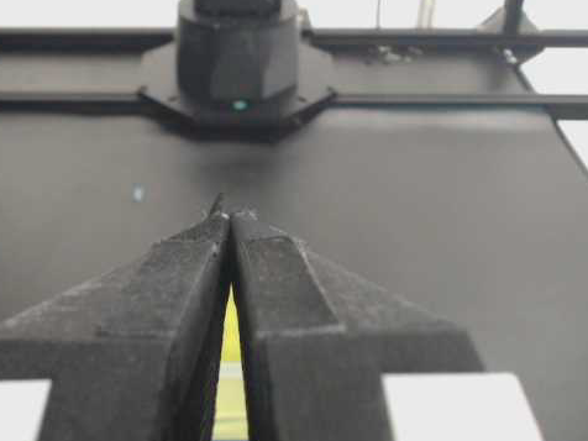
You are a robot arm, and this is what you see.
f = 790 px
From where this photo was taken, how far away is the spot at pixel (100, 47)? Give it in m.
0.882 m
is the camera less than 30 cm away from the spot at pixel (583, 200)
no
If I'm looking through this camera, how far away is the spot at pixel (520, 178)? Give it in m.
0.679 m
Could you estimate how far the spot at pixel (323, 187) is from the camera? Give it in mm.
651 mm
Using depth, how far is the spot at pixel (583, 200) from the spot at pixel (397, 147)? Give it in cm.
16.4 cm
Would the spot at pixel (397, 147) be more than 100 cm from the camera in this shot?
no
